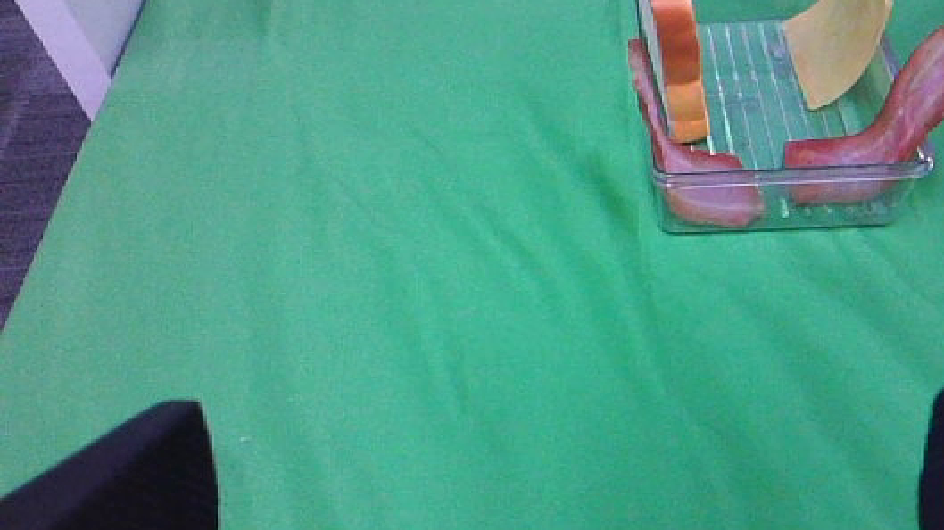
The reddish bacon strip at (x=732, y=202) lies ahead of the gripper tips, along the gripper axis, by 31.5 centimeters.
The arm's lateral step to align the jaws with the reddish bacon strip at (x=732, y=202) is 8.8 centimeters right.
